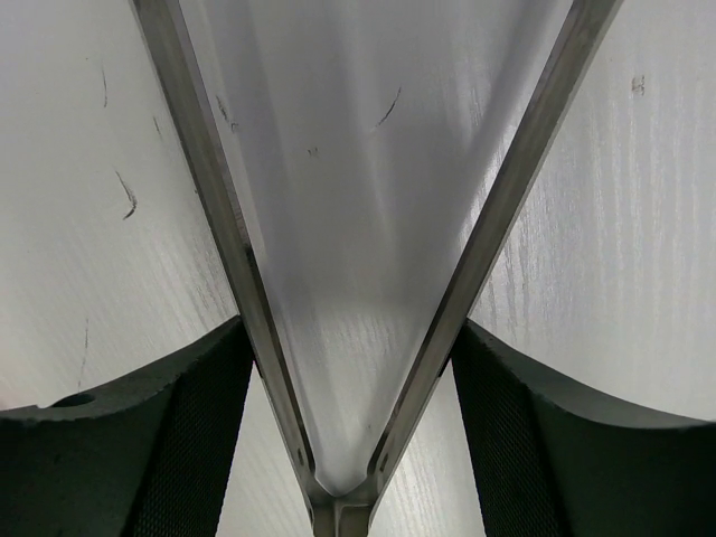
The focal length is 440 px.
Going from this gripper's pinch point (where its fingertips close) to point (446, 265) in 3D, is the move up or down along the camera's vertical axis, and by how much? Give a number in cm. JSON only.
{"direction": "up", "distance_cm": 1.9}

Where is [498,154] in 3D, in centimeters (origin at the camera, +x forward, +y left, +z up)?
(12.6, -4.0, 3.3)

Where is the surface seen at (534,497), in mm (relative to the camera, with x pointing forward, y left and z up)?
(75, -30, -40)

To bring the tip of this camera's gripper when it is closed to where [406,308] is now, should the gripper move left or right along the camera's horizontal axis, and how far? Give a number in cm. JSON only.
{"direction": "right", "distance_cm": 1.9}

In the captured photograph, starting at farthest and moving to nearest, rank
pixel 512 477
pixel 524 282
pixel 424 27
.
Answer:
pixel 524 282 > pixel 424 27 > pixel 512 477

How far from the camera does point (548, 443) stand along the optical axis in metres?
0.069

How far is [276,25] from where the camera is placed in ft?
0.371

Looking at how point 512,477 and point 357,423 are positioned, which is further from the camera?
point 357,423

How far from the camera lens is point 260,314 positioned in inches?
5.91

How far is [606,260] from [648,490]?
104mm

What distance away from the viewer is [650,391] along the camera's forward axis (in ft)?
0.529

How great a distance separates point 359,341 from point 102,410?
0.097 metres

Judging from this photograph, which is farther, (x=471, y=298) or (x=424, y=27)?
(x=471, y=298)

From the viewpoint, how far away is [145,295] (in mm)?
148

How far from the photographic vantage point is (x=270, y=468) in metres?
0.182

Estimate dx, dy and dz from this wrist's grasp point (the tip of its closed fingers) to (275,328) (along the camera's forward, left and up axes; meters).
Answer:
(0.003, 0.026, -0.003)

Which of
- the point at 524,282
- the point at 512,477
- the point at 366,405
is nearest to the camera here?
the point at 512,477

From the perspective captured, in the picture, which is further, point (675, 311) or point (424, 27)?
point (675, 311)

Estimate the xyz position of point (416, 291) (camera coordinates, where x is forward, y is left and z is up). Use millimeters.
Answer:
(146, -19, -8)

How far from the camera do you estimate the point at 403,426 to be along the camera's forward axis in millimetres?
170

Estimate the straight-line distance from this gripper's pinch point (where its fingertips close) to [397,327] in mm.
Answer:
16

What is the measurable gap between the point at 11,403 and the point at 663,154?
244mm

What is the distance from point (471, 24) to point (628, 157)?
0.060 meters

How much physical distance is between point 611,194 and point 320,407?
0.405 ft

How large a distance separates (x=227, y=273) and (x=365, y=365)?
58mm

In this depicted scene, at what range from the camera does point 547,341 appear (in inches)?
6.03

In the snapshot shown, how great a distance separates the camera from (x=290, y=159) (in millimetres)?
128
